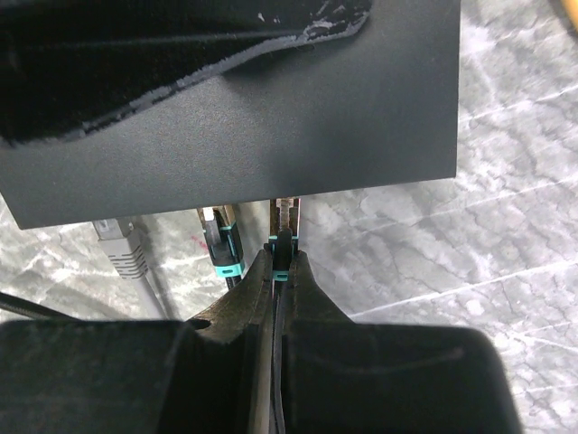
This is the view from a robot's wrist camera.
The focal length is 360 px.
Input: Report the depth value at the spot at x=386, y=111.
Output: 4.1 in
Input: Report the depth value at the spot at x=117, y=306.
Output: 7.0 in
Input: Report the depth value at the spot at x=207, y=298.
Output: 6.8 in
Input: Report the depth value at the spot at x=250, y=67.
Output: 4.0 in
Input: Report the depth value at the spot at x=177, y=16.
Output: 2.4 in
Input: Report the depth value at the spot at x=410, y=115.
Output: 4.1 in
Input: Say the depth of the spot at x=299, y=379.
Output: 1.2 in
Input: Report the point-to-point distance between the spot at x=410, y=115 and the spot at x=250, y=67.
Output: 1.9 in
